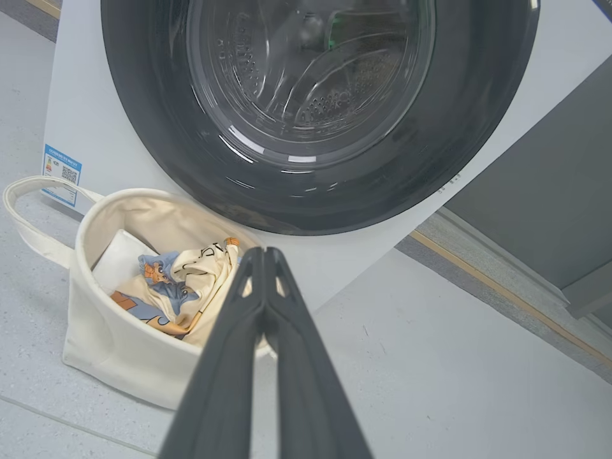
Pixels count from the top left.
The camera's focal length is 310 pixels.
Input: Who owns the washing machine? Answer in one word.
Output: Unknown
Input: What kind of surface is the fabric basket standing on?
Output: It is standing on a light grey, speckled floor.
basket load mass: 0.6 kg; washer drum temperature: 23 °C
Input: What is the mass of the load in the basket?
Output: 0.6 kg
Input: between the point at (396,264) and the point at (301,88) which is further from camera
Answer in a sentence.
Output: Out of the point at (396,264) and the point at (301,88), the one further from the camera is the point at (396,264).
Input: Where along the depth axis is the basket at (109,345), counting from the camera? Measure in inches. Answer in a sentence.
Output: The estimated depth of the basket at (109,345) from the camera is 15 inches.
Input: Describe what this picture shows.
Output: A gripper points toward a cream fabric basket holding patterned cloth, next to a white front-loading washing machine with a dark round door.
